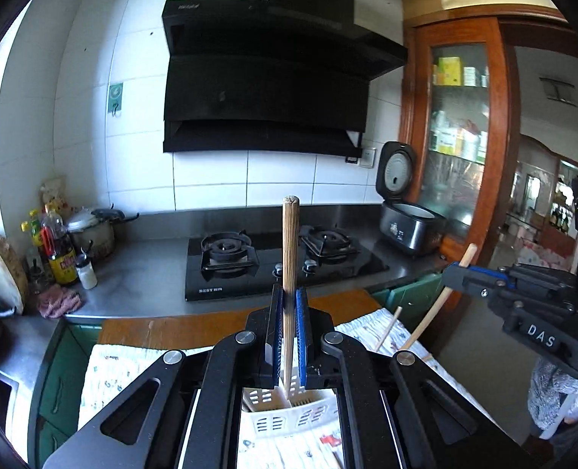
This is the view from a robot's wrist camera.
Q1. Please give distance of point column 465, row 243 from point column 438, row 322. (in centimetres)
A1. ~45.5 cm.

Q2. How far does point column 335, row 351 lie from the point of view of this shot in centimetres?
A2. ~7.1 cm.

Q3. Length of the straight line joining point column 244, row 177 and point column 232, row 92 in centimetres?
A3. ~38.2 cm.

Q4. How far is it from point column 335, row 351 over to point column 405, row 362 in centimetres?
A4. ~2.5 cm.

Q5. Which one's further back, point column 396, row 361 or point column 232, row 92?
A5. Point column 232, row 92.

